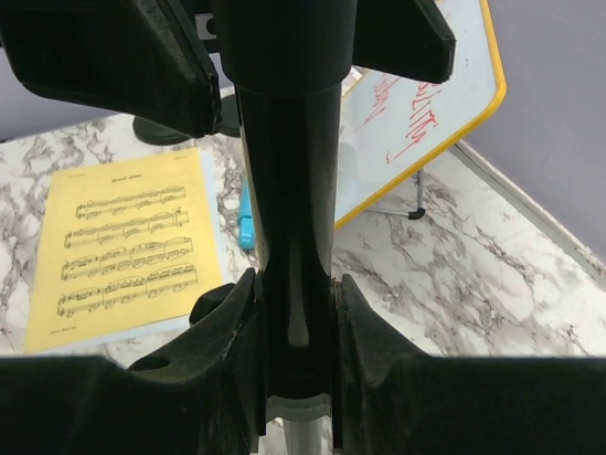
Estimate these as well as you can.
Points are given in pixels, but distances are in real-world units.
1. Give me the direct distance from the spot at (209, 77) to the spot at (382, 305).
16.8 inches
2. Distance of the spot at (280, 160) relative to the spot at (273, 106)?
0.4 inches
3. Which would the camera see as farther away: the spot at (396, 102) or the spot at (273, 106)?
the spot at (396, 102)
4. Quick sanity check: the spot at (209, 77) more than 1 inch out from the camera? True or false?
true
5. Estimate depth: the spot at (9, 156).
26.5 inches
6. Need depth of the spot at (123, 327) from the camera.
18.6 inches
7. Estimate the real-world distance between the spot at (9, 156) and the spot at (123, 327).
15.3 inches
